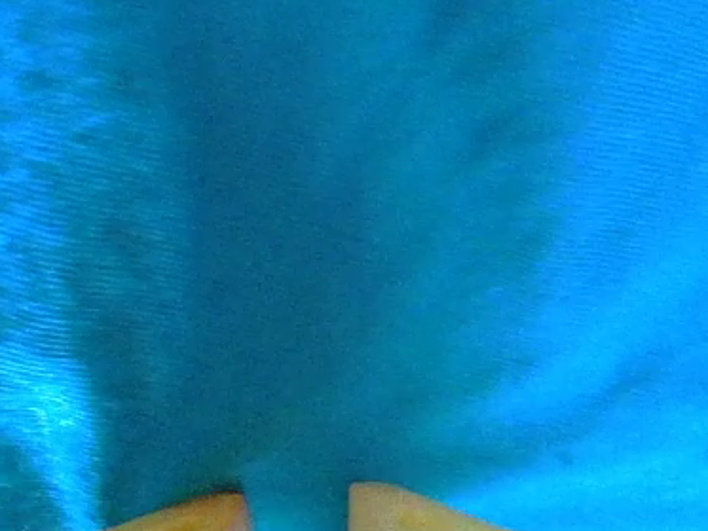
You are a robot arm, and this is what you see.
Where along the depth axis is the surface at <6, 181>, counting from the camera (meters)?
0.069 meters

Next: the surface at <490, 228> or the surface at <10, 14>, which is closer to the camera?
the surface at <10, 14>

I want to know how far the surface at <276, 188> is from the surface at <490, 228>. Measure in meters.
0.025 meters

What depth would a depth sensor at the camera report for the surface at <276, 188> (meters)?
0.077 meters

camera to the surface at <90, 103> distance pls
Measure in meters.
0.069 meters

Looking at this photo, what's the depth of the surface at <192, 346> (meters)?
0.081 meters

